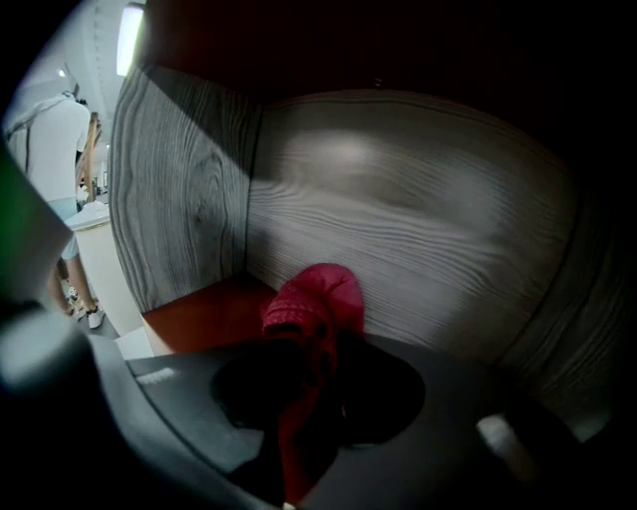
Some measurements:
(1) Compare the depth of pixel (306, 130) and pixel (434, 206); which is closer to the camera? Answer in a sentence.
Solution: Looking at pixel (306, 130) and pixel (434, 206), the camera sits closer to pixel (434, 206).
(2) i need the depth for pixel (217, 153)
Answer in a sentence.
Solution: In this image, the depth of pixel (217, 153) is roughly 10.7 centimetres.
(3) From the camera, how far is pixel (392, 251)? Answer in a sentence.
Solution: From the viewpoint of this photo, pixel (392, 251) is 10.1 centimetres away.
(4) Between pixel (383, 289) and pixel (429, 182), which is at greater depth? Answer in a sentence.
Solution: In this photo, of pixel (383, 289) and pixel (429, 182), the more distant one is pixel (383, 289).
(5) So how far away from us is pixel (388, 234) in this picture? Answer in a sentence.
Solution: Looking through the camera, pixel (388, 234) is about 9.9 centimetres away.
(6) In the actual world, pixel (306, 130) is how far from pixel (434, 206)? Answer in a sentence.
Solution: From pixel (306, 130) to pixel (434, 206) it is 11.6 centimetres.
